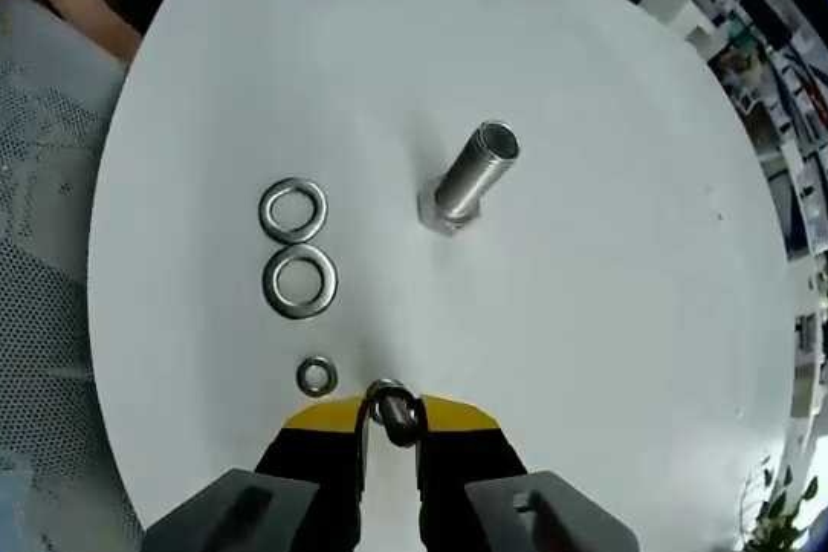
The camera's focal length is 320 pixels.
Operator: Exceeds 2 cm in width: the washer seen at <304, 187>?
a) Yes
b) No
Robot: a
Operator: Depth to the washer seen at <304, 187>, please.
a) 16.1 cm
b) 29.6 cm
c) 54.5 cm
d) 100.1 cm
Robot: a
